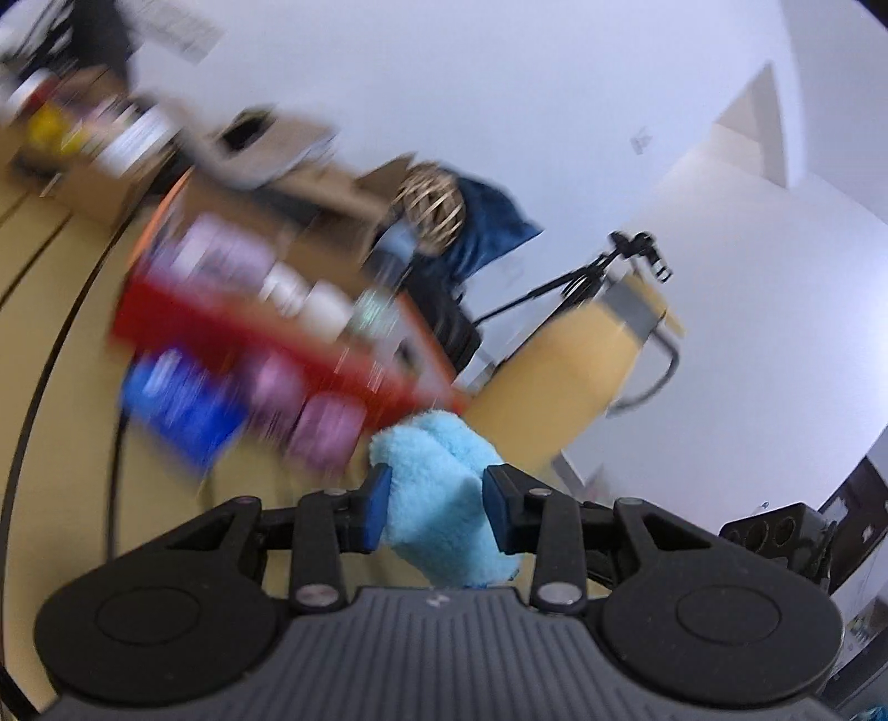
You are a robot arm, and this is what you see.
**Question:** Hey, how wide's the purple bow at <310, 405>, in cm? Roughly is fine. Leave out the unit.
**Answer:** 5

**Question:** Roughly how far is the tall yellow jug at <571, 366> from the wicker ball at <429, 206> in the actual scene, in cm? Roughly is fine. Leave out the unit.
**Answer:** 60

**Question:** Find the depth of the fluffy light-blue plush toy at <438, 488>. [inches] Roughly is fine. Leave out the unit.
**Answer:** 6

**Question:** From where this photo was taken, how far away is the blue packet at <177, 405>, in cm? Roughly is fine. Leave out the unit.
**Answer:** 21

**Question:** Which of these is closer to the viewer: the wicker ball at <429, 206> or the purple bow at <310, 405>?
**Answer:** purple bow

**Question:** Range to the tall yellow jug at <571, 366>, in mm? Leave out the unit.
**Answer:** 477

